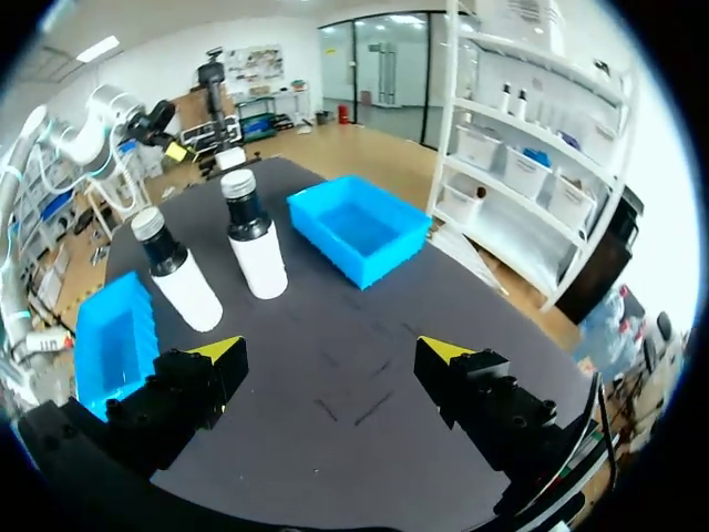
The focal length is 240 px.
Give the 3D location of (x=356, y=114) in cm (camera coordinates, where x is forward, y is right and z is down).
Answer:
(391.4, 28.2, -280.2)

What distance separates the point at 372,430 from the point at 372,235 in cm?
34.8

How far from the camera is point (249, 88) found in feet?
10.498

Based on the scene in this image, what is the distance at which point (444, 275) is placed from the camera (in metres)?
0.392

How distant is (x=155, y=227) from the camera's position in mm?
190

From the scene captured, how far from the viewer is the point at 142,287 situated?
31.1 cm

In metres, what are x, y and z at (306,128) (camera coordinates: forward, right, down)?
(3.658, -0.624, -2.329)

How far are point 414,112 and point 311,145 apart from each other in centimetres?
175.4

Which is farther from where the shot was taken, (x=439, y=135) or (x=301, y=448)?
(x=439, y=135)

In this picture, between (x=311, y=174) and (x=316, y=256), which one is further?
(x=311, y=174)

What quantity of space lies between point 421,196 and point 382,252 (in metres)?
1.979

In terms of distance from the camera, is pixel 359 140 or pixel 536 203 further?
pixel 359 140

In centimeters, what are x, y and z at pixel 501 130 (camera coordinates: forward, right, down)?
(121.3, 115.8, -93.9)

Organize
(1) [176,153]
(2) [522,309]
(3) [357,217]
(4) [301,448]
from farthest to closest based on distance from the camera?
(2) [522,309] → (3) [357,217] → (1) [176,153] → (4) [301,448]

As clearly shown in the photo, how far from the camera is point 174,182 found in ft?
8.082

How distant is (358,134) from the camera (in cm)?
350.0

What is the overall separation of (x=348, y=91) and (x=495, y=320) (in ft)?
15.716

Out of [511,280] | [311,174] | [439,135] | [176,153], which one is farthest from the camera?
[439,135]

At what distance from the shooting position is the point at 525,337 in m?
0.294

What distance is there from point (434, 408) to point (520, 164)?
1.293 metres

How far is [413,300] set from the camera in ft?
1.172

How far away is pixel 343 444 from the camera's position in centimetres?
21.1

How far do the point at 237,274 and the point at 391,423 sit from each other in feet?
1.125
